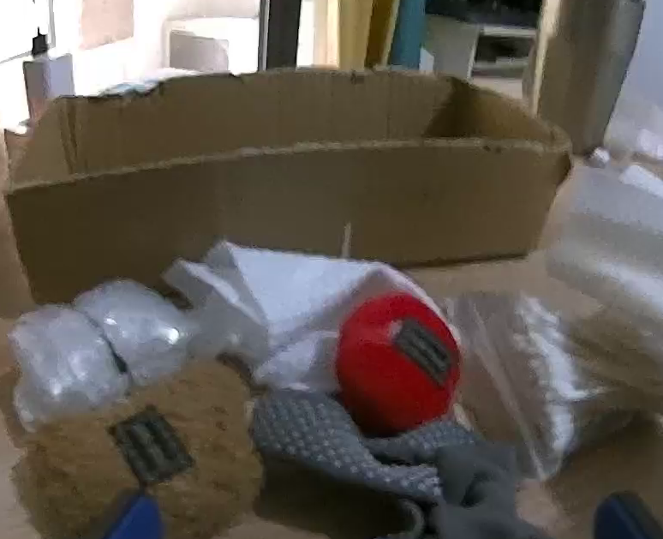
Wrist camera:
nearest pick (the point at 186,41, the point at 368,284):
point at 368,284
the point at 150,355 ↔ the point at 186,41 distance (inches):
99
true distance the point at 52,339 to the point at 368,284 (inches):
4
